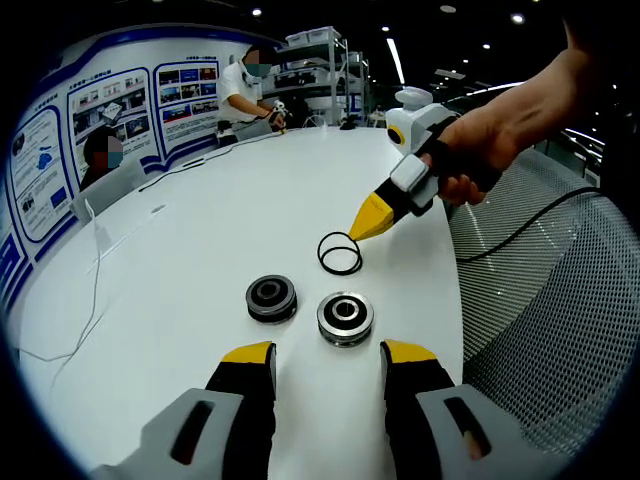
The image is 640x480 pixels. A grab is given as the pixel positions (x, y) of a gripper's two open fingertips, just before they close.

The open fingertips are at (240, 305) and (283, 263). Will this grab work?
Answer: No

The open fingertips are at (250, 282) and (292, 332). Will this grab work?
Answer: Yes

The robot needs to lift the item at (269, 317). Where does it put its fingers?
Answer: [[236, 315], [306, 290]]

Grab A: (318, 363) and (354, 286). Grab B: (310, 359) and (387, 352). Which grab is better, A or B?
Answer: A

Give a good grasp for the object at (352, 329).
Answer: [[304, 321], [385, 322]]

